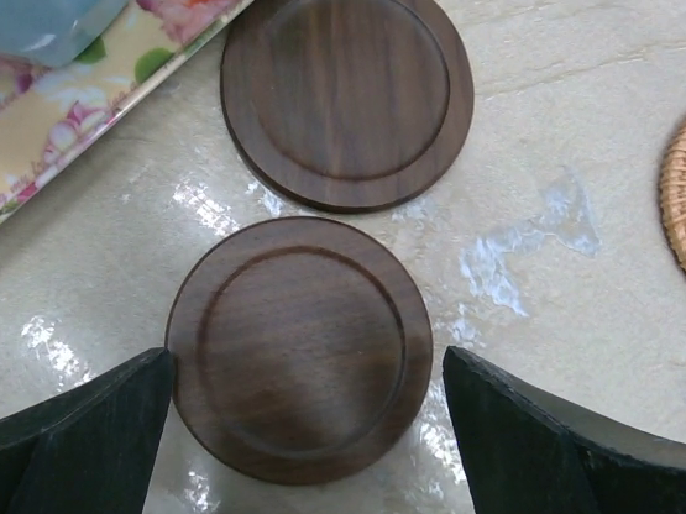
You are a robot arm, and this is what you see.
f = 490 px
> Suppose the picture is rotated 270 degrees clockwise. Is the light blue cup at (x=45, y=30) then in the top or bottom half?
bottom
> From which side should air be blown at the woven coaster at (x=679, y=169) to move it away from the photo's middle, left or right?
left
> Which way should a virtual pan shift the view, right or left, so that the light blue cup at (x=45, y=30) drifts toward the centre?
left
